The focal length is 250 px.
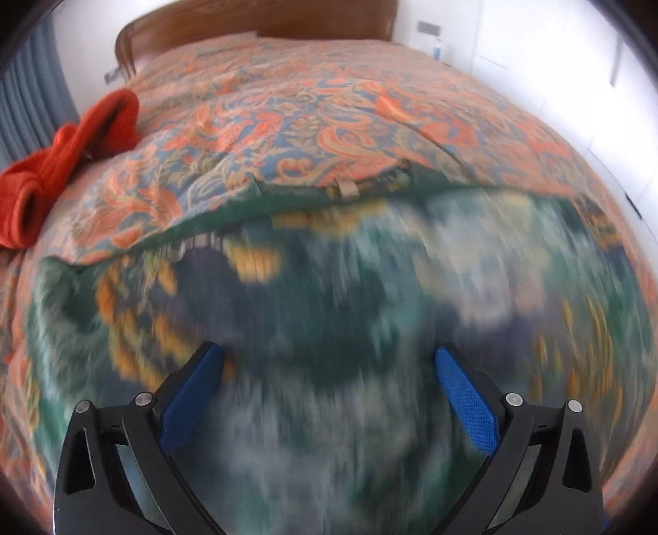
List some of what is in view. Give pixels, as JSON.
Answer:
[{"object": "red garment", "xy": [70, 152]}]

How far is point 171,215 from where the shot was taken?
0.767ft

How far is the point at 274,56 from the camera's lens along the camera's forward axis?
2.128ft

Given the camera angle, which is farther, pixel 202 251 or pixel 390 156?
pixel 390 156

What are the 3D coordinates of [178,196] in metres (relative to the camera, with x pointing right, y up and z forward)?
(-0.167, 0.086, 0.242)

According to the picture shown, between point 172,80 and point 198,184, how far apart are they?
3.032ft

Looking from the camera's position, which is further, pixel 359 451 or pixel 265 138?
pixel 265 138

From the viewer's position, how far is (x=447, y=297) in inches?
4.07

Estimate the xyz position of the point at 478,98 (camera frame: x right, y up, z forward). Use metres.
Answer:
(0.337, 0.387, 0.393)

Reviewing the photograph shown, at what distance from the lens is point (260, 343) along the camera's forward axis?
0.327 feet

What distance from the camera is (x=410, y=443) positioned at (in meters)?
0.080

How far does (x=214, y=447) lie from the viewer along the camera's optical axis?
0.077 m

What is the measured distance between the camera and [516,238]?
0.118 metres

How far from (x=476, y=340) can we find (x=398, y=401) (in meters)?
0.043

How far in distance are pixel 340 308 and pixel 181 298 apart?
0.252 ft

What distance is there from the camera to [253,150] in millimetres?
256

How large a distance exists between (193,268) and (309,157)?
0.586 feet
